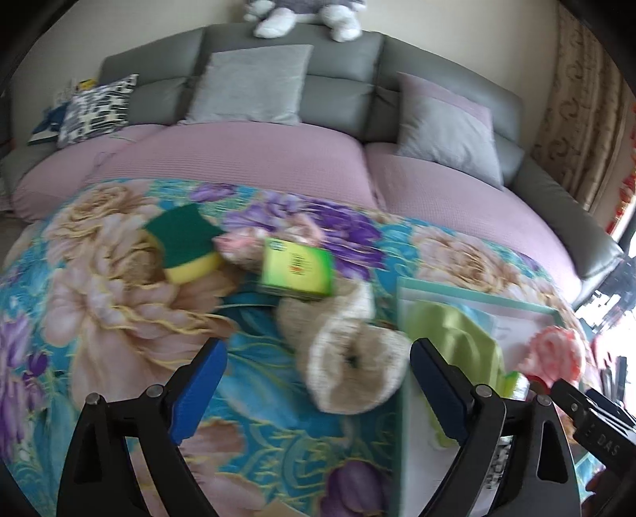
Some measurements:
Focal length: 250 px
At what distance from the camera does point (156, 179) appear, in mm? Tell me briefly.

Roughly 345 millimeters.

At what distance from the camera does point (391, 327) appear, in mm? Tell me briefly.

Roughly 219 millimeters.

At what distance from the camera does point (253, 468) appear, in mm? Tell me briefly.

Roughly 122 millimeters.

